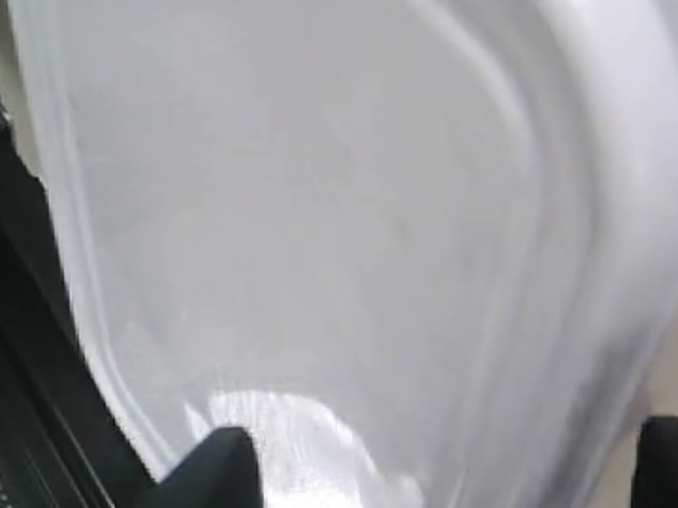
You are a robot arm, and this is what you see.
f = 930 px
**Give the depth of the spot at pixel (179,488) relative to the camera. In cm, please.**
9.9

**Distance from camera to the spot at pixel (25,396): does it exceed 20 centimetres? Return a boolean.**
True

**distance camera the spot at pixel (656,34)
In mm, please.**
134

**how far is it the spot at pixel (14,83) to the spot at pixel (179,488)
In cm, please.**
31.1

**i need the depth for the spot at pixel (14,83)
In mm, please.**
376

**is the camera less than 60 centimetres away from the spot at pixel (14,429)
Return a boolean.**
True

